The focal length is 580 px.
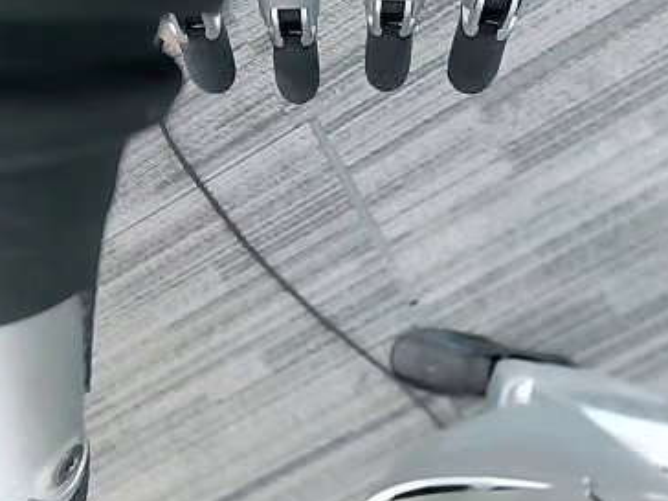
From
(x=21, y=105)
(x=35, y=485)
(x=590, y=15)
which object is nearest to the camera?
(x=21, y=105)

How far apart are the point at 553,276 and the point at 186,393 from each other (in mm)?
385

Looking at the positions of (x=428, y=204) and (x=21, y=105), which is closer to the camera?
(x=21, y=105)

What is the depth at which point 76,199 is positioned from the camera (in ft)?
0.207

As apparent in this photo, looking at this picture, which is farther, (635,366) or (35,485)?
(635,366)

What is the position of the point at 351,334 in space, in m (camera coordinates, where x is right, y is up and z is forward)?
(0.016, -0.084, 0.591)

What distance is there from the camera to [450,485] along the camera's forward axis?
0.671ft

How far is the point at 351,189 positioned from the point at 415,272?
104 mm

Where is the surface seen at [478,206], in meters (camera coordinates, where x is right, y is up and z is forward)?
(0.138, 0.044, 0.576)

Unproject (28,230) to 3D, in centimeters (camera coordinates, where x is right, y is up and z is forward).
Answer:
(-3.2, 0.2, 5.9)

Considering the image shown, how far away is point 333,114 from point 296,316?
0.689 feet

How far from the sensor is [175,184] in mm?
603

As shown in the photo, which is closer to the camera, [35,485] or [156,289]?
[35,485]

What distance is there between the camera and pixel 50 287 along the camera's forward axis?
6.8cm

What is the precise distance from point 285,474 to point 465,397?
0.647ft

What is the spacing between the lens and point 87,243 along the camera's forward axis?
0.236 feet

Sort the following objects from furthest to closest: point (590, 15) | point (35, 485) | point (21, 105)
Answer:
point (590, 15) → point (35, 485) → point (21, 105)

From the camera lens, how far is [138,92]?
5.8 centimetres

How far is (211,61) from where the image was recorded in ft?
0.557

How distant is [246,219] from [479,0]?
0.470m

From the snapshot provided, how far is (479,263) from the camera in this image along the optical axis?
578mm

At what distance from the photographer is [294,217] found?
0.592m

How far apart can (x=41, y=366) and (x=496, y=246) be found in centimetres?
53.7
